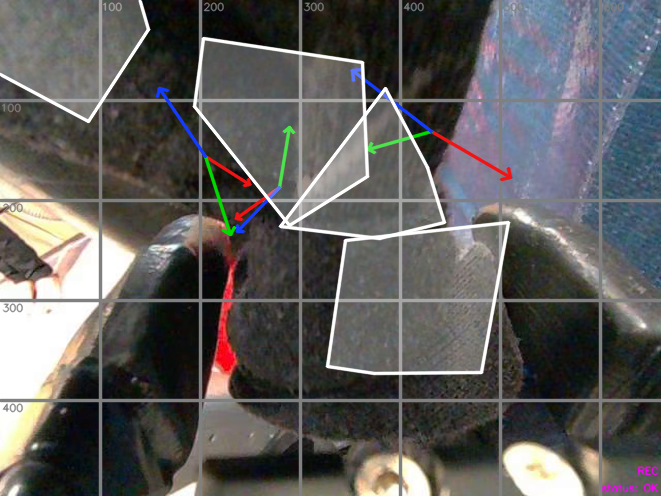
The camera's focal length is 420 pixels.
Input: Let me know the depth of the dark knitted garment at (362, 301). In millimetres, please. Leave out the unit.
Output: 60
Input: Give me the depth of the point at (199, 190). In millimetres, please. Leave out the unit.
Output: 58
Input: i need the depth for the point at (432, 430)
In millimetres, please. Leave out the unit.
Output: 69
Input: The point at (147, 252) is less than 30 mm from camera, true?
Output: no
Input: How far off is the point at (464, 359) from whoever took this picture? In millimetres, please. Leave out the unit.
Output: 72
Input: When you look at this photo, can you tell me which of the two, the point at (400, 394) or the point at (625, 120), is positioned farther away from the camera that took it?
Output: point at (625, 120)
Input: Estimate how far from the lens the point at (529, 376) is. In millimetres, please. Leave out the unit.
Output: 76
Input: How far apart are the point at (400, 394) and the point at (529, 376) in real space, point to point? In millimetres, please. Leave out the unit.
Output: 26
